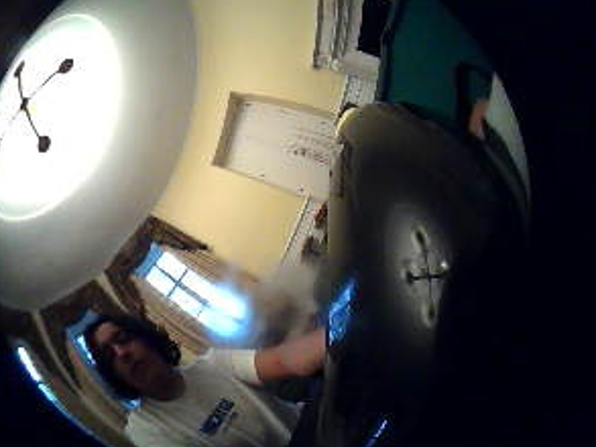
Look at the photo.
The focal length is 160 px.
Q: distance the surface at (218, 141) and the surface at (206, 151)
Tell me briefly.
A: Around 34 cm, point to point.
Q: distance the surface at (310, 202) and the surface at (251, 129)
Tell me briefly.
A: Around 174 cm, point to point.
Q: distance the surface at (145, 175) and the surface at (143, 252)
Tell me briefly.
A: Around 151 cm, point to point.
